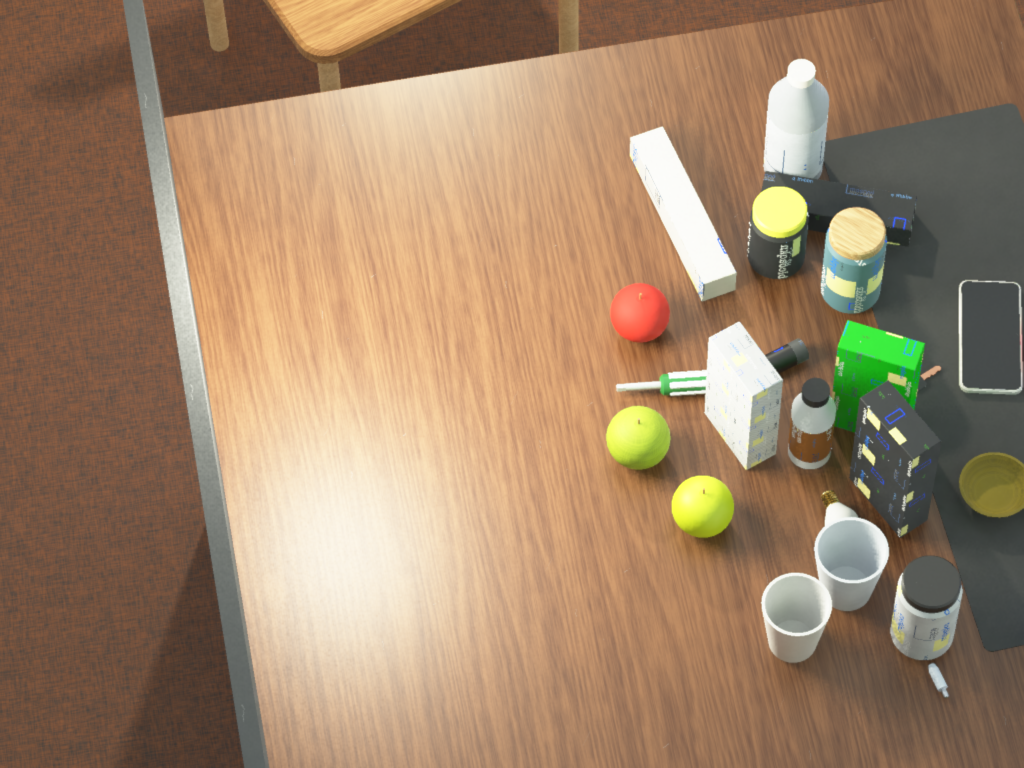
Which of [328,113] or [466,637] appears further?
[328,113]

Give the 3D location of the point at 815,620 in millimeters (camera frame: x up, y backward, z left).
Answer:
(-251, -3804, -322)

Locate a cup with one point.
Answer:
(850, 561)

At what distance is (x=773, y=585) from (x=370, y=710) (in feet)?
1.46

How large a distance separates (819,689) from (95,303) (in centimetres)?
169.1

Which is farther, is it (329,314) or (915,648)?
(329,314)

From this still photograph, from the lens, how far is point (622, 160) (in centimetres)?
413.0

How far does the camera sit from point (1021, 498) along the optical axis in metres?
3.89

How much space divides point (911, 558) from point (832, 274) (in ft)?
1.09

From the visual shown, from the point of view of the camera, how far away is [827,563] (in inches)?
151.18

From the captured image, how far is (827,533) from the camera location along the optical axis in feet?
12.46

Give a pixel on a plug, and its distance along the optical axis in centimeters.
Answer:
(938,679), 378.6 centimeters

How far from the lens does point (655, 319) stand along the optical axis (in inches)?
156.11

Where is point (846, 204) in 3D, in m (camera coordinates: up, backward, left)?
(0.203, -4.049, -0.378)

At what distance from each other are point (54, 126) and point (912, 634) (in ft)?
6.54

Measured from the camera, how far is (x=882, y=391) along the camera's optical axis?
376.7 centimetres

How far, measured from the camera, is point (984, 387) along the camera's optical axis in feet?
12.99

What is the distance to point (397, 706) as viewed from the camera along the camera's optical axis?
3.79m
